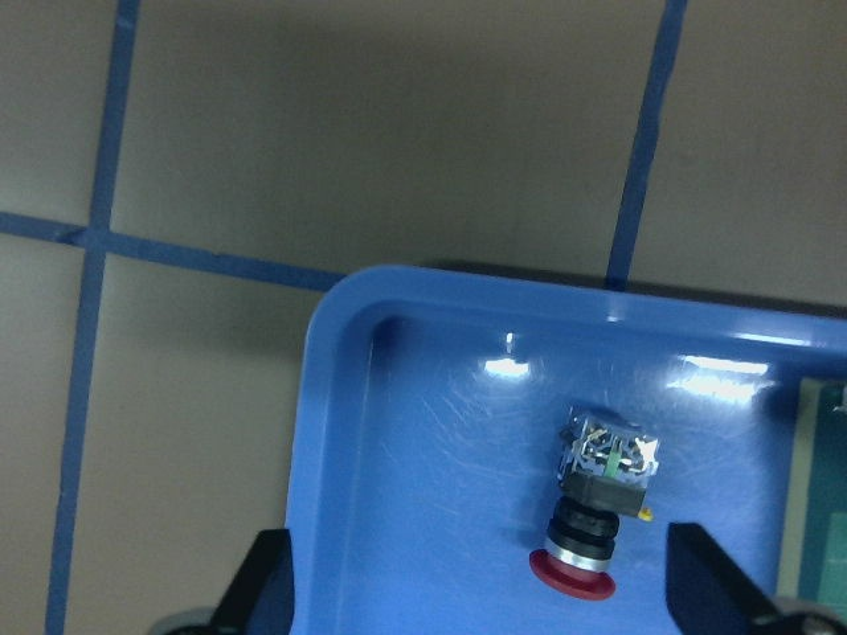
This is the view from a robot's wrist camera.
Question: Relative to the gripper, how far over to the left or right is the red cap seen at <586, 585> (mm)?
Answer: 55 millimeters right, approximately.

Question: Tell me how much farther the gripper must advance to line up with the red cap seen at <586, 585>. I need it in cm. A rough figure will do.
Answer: The red cap seen at <586, 585>: 10 centimeters.

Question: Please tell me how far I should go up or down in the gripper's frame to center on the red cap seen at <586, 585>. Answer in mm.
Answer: It's 67 millimeters down in the gripper's frame.

